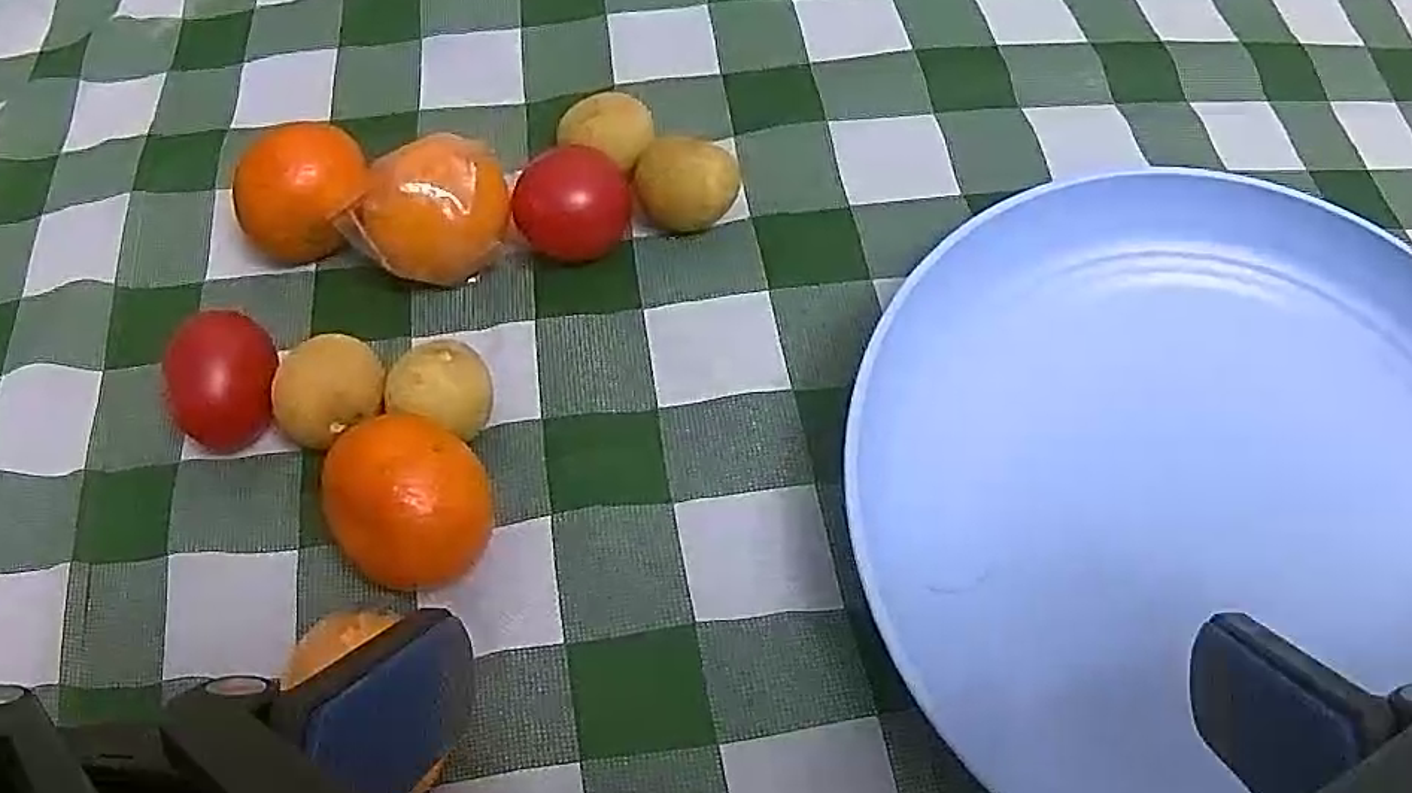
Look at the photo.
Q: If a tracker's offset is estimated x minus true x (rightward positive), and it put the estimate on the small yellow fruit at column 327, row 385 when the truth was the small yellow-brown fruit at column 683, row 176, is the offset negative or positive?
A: negative
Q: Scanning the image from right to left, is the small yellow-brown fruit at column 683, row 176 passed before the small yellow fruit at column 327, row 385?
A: yes
